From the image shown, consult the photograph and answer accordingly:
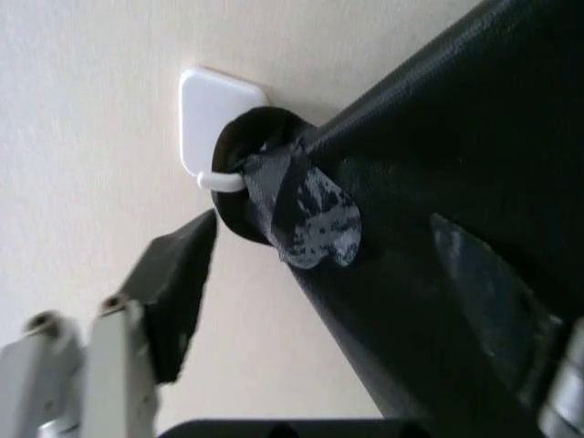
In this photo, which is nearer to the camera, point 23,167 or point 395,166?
point 395,166

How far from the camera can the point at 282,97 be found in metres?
0.157

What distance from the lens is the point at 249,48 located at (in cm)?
14.9

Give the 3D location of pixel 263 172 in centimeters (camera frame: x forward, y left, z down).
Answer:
(13.0, 1.1, -1.6)

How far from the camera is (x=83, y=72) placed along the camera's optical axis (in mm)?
168

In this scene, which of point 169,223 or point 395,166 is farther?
point 169,223

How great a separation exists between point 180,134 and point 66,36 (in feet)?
0.231

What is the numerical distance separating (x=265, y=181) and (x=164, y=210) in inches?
4.21

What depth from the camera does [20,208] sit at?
226mm

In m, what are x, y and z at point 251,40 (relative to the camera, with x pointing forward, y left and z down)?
(0.147, 0.019, -0.067)

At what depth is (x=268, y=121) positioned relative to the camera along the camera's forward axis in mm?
142

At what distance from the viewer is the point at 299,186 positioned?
0.406ft

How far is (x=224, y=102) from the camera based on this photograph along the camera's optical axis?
0.159 meters

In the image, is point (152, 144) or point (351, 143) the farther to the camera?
point (152, 144)

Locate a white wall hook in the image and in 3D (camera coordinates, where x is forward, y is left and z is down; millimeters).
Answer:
[215, 109], at (161, 40, -45)

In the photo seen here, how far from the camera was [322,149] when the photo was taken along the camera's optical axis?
0.395 feet

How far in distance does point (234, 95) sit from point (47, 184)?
156 millimetres
